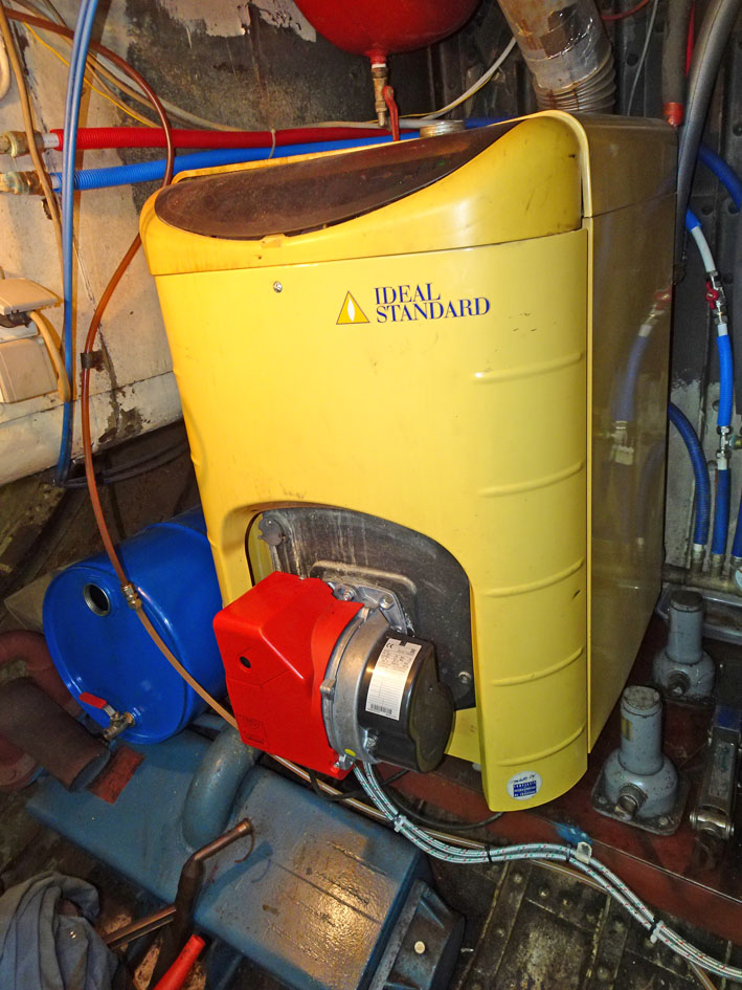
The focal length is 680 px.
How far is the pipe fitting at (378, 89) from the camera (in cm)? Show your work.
Edges: (378, 58), (385, 127)
True size ≈ 12.8 cm
Apparent size = sqrt((385 - 378)^2 + (127 - 58)^2) = 69 px
Depth = focal length * true size / apparent size = 680 * 12.8 / 69 = 126.1 cm
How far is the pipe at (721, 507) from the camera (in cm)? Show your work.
Edges: (724, 469), (718, 555)
True size ≈ 16.8 cm
Apparent size = sqrt((724 - 718)^2 + (555 - 469)^2) = 86 px
Depth = focal length * true size / apparent size = 680 * 16.8 / 86 = 132.8 cm
